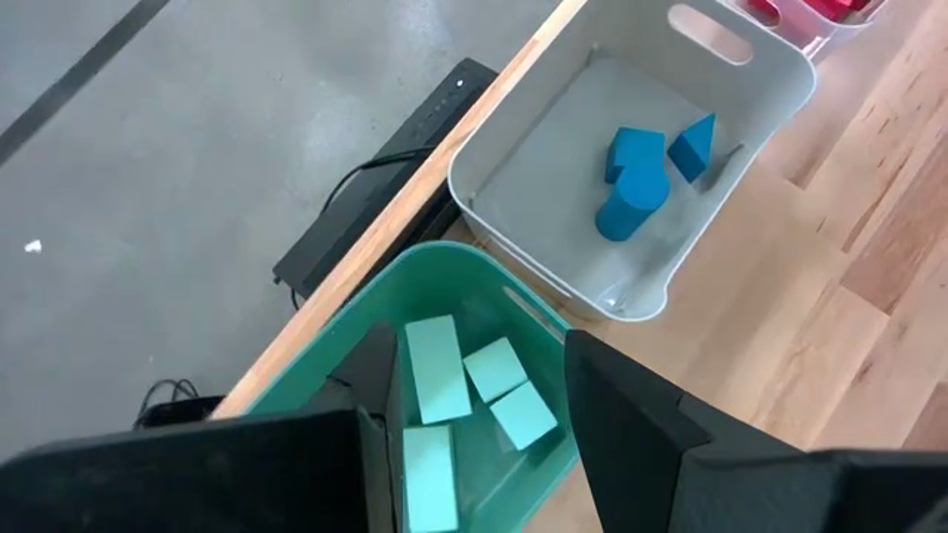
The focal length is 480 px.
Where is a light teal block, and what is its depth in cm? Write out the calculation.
Location: (439, 379)
Endpoints: (428, 321), (447, 418)
Apparent size = sqrt((447 - 428)^2 + (418 - 321)^2) = 99 px
Actual size: about 5.8 cm
Distance from the camera = focal length * actual size / apparent size = 480 * 5.8 / 99 = 28.1 cm
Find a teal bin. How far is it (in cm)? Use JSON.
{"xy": [442, 280], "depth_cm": 28.9}
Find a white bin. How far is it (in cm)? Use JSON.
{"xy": [624, 73], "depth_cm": 35.1}
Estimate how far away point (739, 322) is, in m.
0.317
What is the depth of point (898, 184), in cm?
33.4
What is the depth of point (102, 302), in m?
1.195
